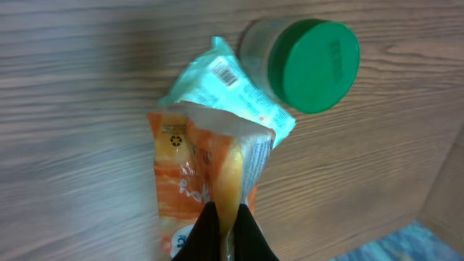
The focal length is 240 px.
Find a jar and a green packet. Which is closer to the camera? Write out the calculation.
Jar: at (300, 55), depth ≈ 15.7 cm
Green packet: at (213, 84), depth ≈ 20.8 cm
Comparison: 15.7 < 20.8
Closer to the camera: jar
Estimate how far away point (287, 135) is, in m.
0.271
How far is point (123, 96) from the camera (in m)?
0.205
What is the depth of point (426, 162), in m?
0.445
